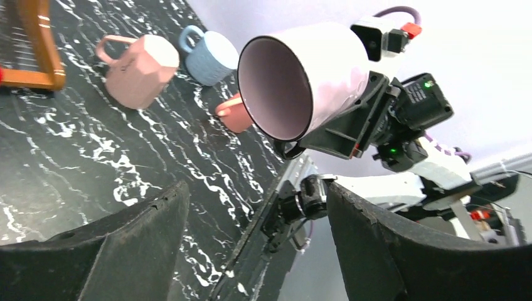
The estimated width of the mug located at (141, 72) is 11 cm.
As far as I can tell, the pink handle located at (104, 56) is 44 cm from the camera.
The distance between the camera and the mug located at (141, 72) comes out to 41 cm.
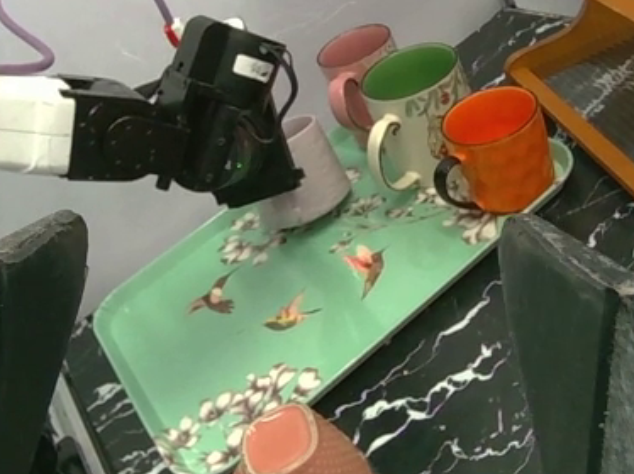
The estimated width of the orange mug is 9 cm.
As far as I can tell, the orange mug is 67 cm from the camera.
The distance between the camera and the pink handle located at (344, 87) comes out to 75 cm.
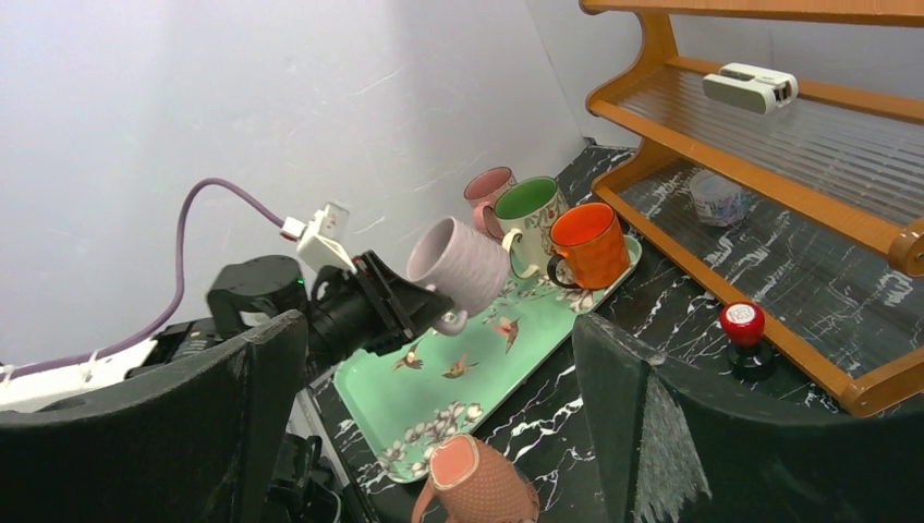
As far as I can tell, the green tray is 64 cm from the camera.
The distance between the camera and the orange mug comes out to 58 cm.
